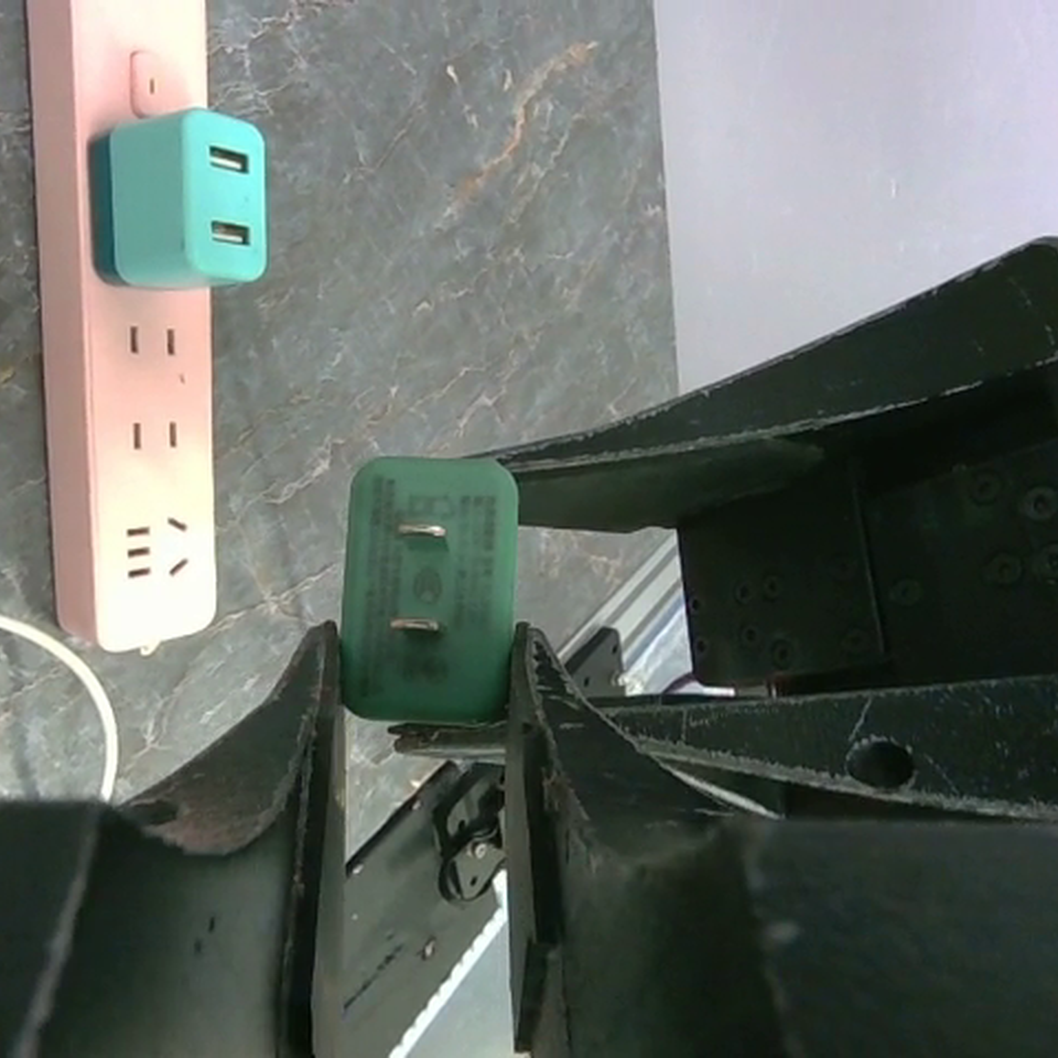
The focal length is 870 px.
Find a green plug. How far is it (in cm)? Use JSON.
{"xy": [430, 585], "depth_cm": 13.0}
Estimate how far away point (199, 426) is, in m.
0.272
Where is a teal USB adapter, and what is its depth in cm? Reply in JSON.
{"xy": [179, 199], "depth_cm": 21.0}
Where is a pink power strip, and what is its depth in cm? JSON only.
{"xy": [133, 331], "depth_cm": 25.0}
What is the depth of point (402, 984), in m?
0.437
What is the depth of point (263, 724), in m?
0.098
